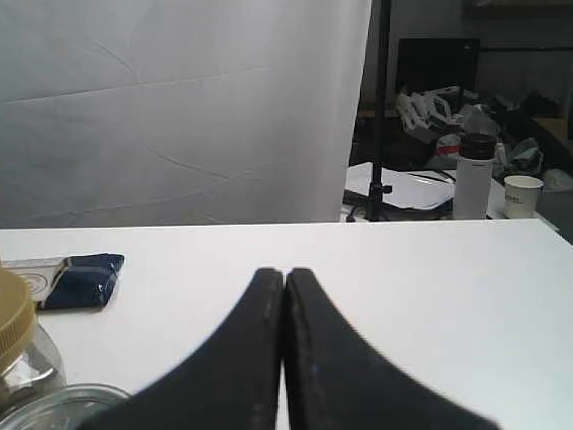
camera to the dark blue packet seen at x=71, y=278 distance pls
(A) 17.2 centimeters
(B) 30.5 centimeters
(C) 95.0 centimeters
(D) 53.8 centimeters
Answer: (D) 53.8 centimeters
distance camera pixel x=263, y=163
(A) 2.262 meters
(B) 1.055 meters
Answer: (B) 1.055 meters
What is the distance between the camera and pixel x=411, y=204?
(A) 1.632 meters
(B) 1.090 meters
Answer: (B) 1.090 meters
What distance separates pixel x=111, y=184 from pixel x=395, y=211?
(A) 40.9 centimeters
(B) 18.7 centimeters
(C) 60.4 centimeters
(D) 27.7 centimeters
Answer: (C) 60.4 centimeters
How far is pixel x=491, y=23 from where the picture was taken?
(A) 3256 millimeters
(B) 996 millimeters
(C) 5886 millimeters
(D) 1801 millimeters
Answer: (A) 3256 millimeters
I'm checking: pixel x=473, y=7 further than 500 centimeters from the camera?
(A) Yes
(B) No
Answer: (B) No
